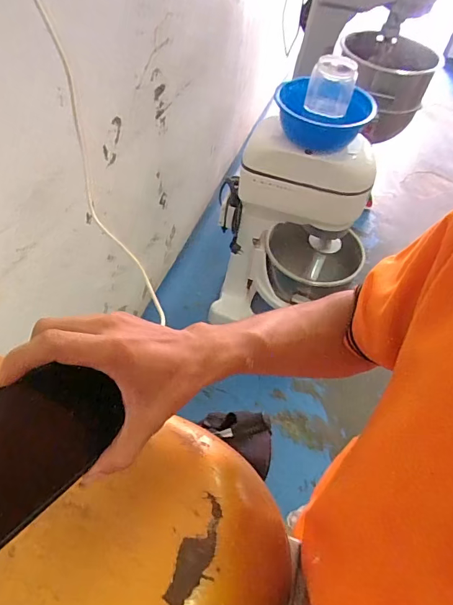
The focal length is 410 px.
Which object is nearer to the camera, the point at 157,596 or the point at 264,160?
the point at 157,596

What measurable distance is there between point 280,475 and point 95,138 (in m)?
1.123

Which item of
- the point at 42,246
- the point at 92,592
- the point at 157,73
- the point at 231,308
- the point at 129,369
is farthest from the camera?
the point at 231,308

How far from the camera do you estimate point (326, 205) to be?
1.355 m

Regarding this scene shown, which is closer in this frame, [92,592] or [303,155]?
[92,592]

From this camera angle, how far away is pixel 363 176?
1.320 m

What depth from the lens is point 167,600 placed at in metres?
0.317

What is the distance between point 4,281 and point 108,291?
499 mm

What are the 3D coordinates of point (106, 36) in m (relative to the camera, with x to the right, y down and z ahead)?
(-0.265, -0.587, 0.913)

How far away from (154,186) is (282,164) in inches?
19.50

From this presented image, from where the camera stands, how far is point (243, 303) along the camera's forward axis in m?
1.908

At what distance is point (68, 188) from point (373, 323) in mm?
824

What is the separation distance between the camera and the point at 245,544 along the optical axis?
0.365 metres

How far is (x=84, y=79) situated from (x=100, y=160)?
210 millimetres

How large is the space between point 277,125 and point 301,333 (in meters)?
1.062

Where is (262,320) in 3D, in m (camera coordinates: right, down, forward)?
(0.034, 0.017, 0.385)

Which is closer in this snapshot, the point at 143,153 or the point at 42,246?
the point at 42,246

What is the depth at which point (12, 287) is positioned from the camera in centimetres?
86.7

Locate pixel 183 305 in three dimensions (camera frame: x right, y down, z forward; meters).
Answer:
(-0.209, 0.014, 2.007)

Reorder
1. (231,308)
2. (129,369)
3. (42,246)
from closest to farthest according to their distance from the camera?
(129,369) < (42,246) < (231,308)

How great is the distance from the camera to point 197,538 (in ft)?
1.131

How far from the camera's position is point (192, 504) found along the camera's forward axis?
0.360 meters

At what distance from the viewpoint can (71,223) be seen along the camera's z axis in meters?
1.024
